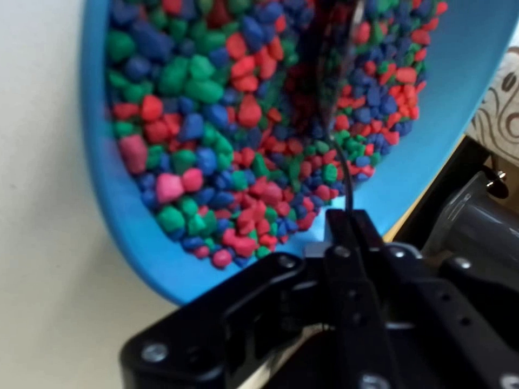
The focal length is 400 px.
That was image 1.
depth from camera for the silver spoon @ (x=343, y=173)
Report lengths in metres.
0.176 meters
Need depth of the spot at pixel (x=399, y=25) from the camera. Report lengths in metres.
0.155 meters
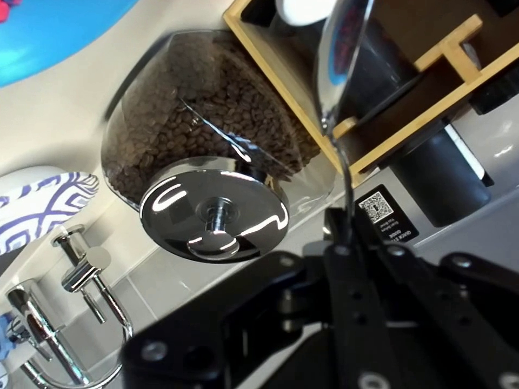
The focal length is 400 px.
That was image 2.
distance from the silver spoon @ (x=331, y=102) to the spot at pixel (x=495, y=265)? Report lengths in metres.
0.078 meters
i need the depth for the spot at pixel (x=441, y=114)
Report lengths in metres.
0.313 meters
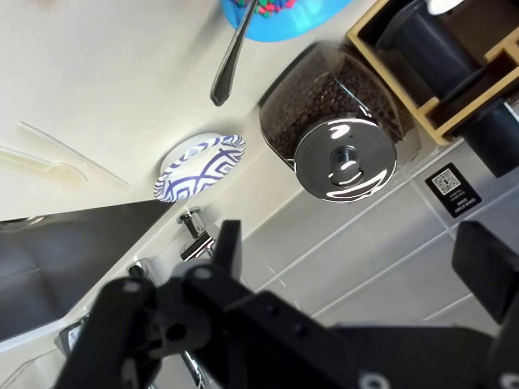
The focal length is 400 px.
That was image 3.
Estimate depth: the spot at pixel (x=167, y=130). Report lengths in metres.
0.485 meters
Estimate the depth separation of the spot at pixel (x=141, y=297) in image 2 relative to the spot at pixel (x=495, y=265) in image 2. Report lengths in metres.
0.601 meters
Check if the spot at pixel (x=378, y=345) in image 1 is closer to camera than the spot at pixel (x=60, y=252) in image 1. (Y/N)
Y
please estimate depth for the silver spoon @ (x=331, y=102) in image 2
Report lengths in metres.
0.149 meters
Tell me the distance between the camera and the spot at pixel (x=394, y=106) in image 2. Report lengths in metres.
0.342 meters
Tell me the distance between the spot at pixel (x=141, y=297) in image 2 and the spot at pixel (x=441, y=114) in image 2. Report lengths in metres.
0.593 meters
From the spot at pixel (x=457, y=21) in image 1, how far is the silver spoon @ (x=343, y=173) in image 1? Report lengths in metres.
0.080 meters
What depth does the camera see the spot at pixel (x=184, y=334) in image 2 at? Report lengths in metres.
0.090 meters
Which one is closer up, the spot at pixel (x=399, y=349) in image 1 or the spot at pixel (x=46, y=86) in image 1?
the spot at pixel (x=399, y=349) in image 1
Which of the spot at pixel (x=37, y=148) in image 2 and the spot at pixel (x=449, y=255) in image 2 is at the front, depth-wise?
the spot at pixel (x=449, y=255) in image 2
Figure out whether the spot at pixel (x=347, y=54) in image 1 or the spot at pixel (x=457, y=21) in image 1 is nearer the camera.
the spot at pixel (x=347, y=54) in image 1
